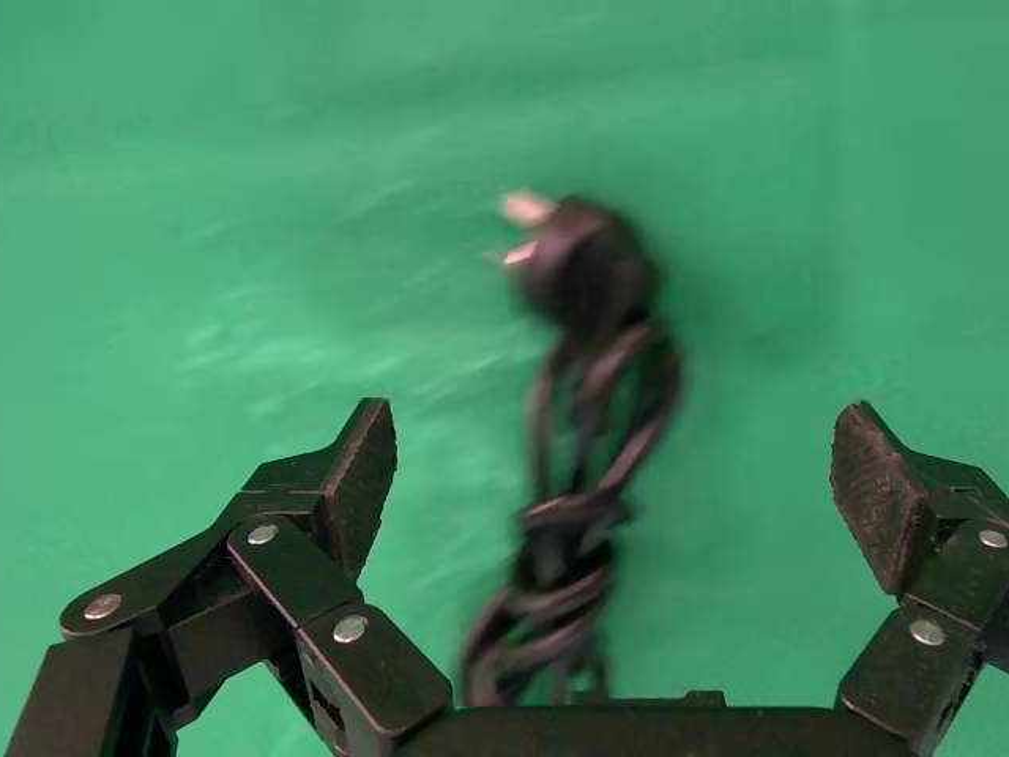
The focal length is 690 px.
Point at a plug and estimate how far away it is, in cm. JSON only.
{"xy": [582, 268], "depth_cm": 22.6}
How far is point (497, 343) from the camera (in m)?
0.251
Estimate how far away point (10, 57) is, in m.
0.238
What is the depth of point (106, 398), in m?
0.265
